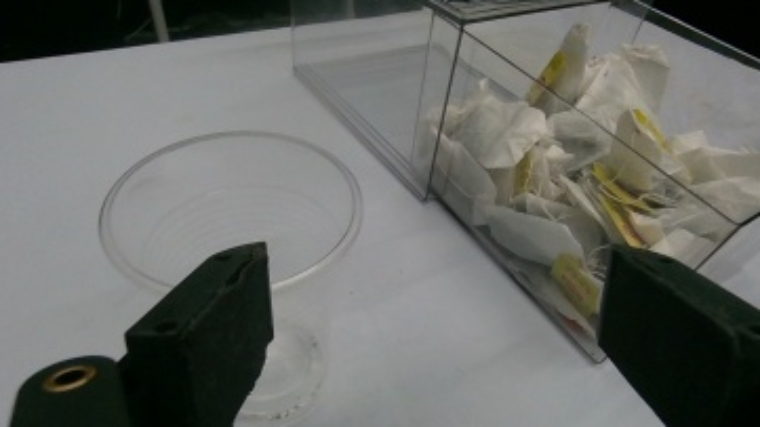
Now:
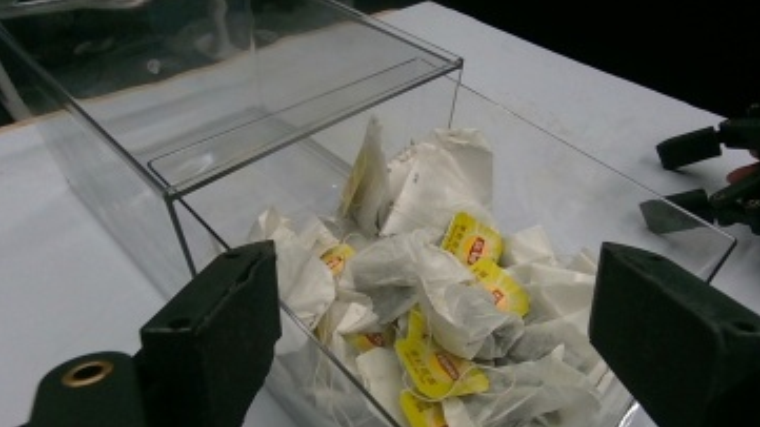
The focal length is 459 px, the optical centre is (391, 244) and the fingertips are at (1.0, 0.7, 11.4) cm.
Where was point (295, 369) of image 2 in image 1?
[503, 184]
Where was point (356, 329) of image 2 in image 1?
[558, 159]
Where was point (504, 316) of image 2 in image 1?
[678, 166]
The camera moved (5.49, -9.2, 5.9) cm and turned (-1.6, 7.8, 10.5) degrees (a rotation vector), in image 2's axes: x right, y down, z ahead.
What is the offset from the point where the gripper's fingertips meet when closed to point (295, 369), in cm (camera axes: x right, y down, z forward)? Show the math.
Same point in image 1: (503, 184)
Lens distortion: small
With the camera's turn undone = (503, 184) rotated by (1.6, -7.8, -10.5) degrees = (426, 159)
Disparity in y = 159 - 369 = -210 px
Pixels from centre = 159 - 244 = -85 px
Depth = (focal length × move down - pixels from centre × move ahead) / disparity = (459 × (-9.2) - (-85) × 5.9) / (-210) = (-4222.8 - (-501.5)) / (-210) = -3721.3 / (-210) = 17.7 cm
Right of the camera = (x - centre x) × depth / focal length = (295 - 391) × 17.7 / 459 = -3.7 cm
Down from the camera = (y - centre y) × depth / focal length = (369 - 244) × 17.7 / 459 = 4.8 cm
From the fingertips = (right, down, depth) - fingertips = (-3.7, 4.8, 17.7) - (1.0, 0.7, 11.4) = (-4.7, 4.1, 6.3) cm
Between the fingers? no
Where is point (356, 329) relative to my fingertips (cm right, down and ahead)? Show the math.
Same point in image 1: (558, 159)
Lens distortion: small
With the camera's turn undone = (558, 159) rotated by (1.6, -7.8, -10.5) degrees = (473, 126)
Disparity in y = 126 - 329 = -203 px
Pixels from centre = 126 - 244 = -118 px
Depth = (focal length × move down - pixels from centre × move ahead) / disparity = (459 × (-9.2) - (-118) × 5.9) / (-203) = (-4222.8 - (-696.2)) / (-203) = -3526.6 / (-203) = 17.4 cm
Right of the camera = (x - centre x) × depth / focal length = (356 - 391) × 17.4 / 459 = -1.3 cm
Down from the camera = (y - centre y) × depth / focal length = (329 - 244) × 17.4 / 459 = 3.2 cm
From the fingertips = (right, down, depth) - fingertips = (-1.3, 3.2, 17.4) - (1.0, 0.7, 11.4) = (-2.3, 2.5, 6.0) cm
Between the fingers? no
